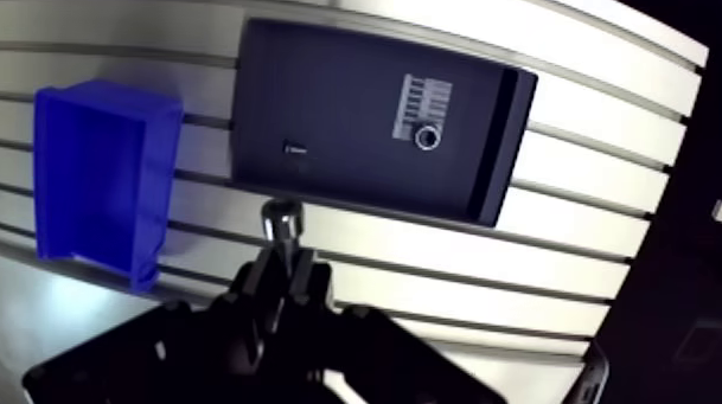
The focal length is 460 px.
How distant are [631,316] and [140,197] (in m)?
1.826

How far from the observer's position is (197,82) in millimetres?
337

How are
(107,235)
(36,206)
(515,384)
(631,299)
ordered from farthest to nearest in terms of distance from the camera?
(631,299), (515,384), (107,235), (36,206)

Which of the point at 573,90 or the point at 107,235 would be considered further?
the point at 107,235

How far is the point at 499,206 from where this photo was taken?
1.119 ft

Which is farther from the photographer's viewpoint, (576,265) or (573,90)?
(576,265)

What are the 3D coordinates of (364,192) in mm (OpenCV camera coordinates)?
(3, -8, 363)

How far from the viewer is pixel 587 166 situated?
35.6 cm

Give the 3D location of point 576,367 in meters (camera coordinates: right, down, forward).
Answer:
(0.235, 0.179, 0.431)

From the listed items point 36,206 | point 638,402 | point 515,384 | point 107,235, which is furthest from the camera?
point 638,402

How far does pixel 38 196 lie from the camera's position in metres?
0.297

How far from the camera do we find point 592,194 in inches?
14.38

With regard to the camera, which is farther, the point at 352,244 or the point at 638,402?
the point at 638,402

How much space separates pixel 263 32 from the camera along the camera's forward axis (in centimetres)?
30.5

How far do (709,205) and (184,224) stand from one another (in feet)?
5.863

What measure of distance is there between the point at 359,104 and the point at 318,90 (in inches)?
1.29

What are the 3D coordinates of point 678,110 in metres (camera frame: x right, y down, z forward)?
(0.286, -0.086, 0.331)

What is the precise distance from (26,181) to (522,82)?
1.517 ft

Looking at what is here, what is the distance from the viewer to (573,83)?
32.9cm

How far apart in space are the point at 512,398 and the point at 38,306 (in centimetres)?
55.3

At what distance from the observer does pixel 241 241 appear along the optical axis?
39.2 centimetres

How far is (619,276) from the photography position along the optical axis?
0.400 meters

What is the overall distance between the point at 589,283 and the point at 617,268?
0.107 feet
